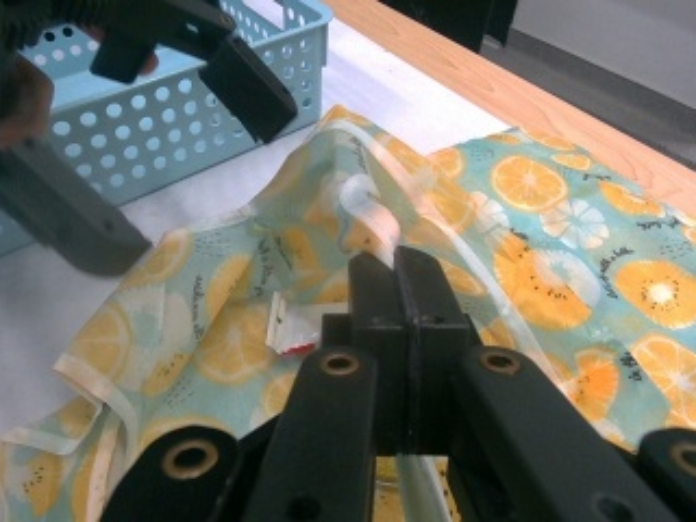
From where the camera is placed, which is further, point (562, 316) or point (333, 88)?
point (333, 88)

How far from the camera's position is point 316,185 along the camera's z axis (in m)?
0.19

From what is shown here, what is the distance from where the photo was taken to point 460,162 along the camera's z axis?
33.8cm

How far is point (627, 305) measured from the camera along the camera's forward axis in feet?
0.87

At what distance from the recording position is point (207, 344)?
9.69 inches

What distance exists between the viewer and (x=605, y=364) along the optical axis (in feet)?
0.79

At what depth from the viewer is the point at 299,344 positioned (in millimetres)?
241

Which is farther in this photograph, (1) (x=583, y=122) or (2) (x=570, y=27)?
(2) (x=570, y=27)

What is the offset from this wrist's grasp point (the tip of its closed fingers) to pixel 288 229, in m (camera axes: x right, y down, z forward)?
(-0.037, -0.022, 0.116)

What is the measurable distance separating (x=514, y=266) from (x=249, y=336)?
0.526 feet

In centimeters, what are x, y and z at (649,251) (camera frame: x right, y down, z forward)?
(18.3, -0.6, 28.6)

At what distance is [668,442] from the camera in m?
0.06

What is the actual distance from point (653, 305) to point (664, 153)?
135.4 centimetres

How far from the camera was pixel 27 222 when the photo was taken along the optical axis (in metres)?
0.12

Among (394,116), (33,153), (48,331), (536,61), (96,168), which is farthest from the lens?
(536,61)

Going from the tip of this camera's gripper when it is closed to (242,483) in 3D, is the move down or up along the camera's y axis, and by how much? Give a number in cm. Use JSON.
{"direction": "down", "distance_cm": 2.0}

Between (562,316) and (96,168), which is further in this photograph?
(96,168)

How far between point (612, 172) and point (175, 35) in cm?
30.0

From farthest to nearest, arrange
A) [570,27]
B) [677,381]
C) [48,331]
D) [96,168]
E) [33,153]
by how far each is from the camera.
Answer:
[570,27] → [96,168] → [48,331] → [677,381] → [33,153]

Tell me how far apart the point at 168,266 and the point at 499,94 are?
14.11 inches

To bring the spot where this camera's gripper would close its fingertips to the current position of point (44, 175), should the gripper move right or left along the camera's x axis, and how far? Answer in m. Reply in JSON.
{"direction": "left", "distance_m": 0.083}

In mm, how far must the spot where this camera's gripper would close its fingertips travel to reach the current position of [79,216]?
78

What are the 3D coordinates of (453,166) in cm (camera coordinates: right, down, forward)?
(7.4, -6.7, 33.4)

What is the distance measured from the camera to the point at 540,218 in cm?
30.9

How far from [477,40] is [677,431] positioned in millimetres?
1408

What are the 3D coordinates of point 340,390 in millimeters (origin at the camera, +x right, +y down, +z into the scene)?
(-1, 18, 65)
